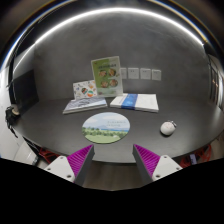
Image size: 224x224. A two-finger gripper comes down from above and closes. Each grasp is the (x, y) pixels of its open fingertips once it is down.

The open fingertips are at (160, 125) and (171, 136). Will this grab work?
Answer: Yes

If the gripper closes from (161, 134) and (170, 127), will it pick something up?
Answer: No

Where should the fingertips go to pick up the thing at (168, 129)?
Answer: [[161, 124], [175, 134]]

